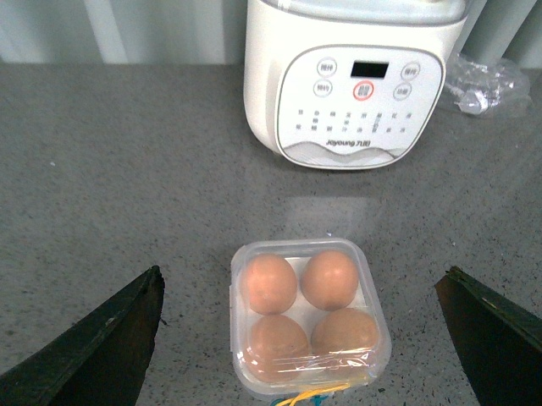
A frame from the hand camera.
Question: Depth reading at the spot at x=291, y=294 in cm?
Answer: 23.3 cm

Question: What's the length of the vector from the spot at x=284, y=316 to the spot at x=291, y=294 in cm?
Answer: 1.7 cm

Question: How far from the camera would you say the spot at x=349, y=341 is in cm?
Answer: 21.0 cm

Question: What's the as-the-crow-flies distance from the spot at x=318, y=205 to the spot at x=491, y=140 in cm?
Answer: 29.8 cm

